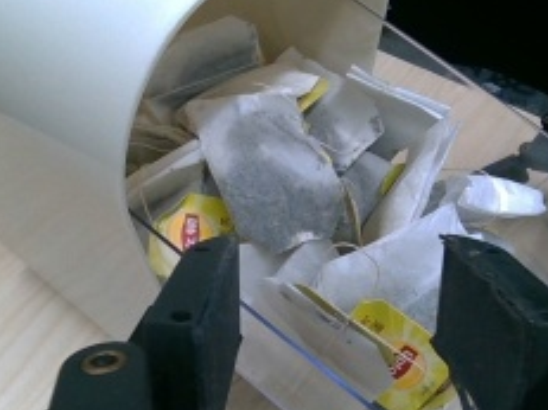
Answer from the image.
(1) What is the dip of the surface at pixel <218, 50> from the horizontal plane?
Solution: 61°
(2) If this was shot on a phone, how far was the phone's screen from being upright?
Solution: 50°
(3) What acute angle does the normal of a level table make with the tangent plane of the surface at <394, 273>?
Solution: 58°
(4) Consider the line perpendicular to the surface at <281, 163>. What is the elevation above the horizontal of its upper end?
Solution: 71°
